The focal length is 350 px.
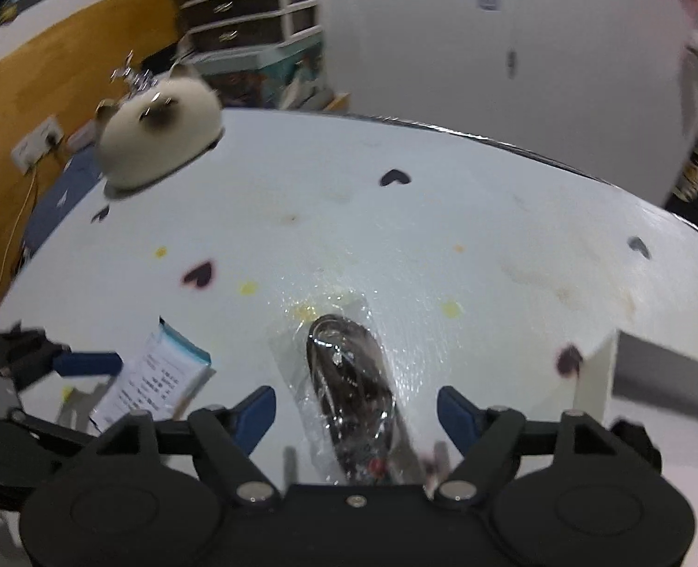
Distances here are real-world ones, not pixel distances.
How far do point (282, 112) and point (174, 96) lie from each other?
16.1cm

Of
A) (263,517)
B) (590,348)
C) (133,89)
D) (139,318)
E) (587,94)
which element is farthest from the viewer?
(587,94)

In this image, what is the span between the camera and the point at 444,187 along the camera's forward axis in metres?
0.310

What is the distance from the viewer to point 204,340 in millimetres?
231

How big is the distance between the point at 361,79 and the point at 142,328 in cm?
99.7

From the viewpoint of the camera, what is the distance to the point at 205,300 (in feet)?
0.828

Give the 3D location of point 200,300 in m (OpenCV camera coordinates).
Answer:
(-0.116, 0.012, 0.253)

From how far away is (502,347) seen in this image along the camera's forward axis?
21.0cm

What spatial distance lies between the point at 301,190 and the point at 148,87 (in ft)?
0.817

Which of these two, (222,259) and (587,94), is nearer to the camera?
(222,259)

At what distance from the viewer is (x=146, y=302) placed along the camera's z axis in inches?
10.12

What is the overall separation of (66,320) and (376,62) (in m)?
1.005

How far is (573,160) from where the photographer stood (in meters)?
0.818

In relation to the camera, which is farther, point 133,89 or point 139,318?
point 133,89

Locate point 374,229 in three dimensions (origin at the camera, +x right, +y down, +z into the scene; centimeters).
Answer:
(2.1, -4.5, 28.2)

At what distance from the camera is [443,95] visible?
88.1 cm

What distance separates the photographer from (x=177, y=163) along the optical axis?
0.370 metres
